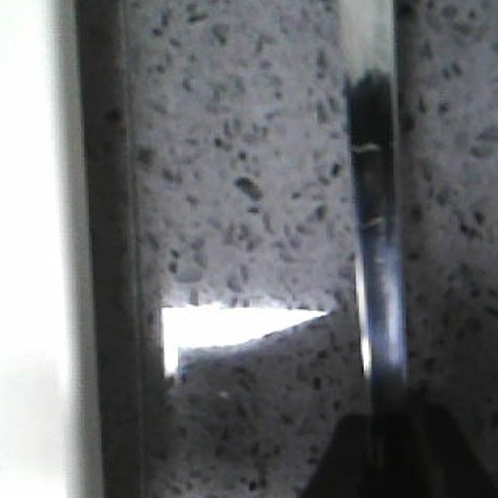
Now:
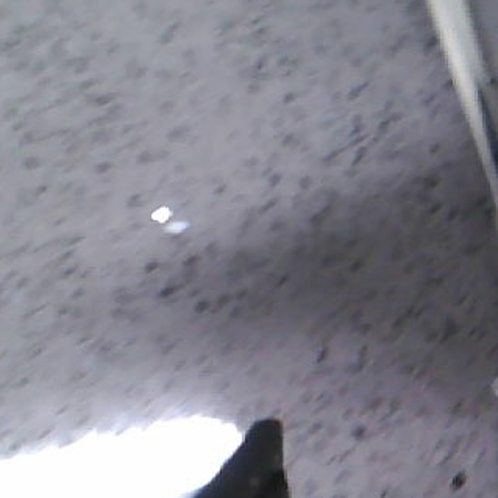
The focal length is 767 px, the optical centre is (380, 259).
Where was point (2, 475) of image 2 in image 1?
out of view
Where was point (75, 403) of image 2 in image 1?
out of view
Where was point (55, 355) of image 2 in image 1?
out of view
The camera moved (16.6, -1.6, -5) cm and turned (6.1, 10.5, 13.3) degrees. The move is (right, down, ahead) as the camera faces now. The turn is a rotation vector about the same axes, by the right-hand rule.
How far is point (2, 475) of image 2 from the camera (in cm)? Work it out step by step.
Same point in image 1: out of view, so can't triangulate
Depth by eye ≈ 17.8 cm
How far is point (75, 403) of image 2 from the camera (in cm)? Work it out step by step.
Same point in image 1: out of view, so can't triangulate
Depth by eye ≈ 17.9 cm
